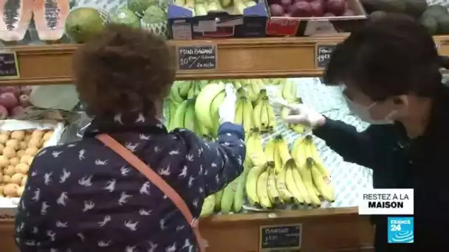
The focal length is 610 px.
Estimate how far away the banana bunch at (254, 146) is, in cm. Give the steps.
Edge pixels: (251, 131), (260, 165)
Physical size ~ 12.8 cm
Size in pixels = sqrt((260 - 251)**2 + (165 - 131)**2) = 35 px
Distance = focal length * physical size / size in pixels = 610 * 12.8 / 35 = 223.1 cm
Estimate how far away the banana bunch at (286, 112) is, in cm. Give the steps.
Edge pixels: (297, 99), (302, 133)
Physical size ~ 13.8 cm
Size in pixels = sqrt((302 - 297)**2 + (133 - 99)**2) = 34 px
Distance = focal length * physical size / size in pixels = 610 * 13.8 / 34 = 247.6 cm
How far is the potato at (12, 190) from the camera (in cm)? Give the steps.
Edge pixels: (3, 187), (19, 187)
Physical size ~ 5.2 cm
Size in pixels = 19 - 3 = 16 px
Distance = focal length * physical size / size in pixels = 610 * 5.2 / 16 = 198.2 cm
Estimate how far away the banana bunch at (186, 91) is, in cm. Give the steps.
Edge pixels: (172, 85), (208, 83)
Physical size ~ 14.6 cm
Size in pixels = sqrt((208 - 172)**2 + (85 - 83)**2) = 36 px
Distance = focal length * physical size / size in pixels = 610 * 14.6 / 36 = 247.4 cm
